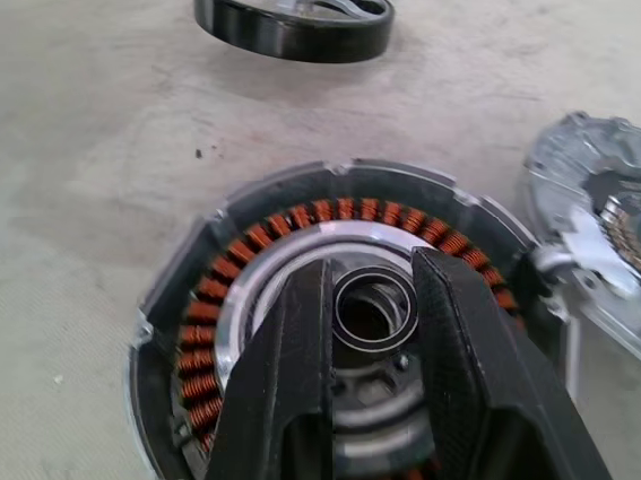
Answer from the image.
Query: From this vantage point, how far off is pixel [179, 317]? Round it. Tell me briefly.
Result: 11 cm or so.
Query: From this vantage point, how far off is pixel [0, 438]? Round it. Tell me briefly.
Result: 12 cm or so.
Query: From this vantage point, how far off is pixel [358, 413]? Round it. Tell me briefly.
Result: 9 cm or so.
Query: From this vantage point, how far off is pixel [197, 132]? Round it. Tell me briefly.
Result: 17 cm or so.
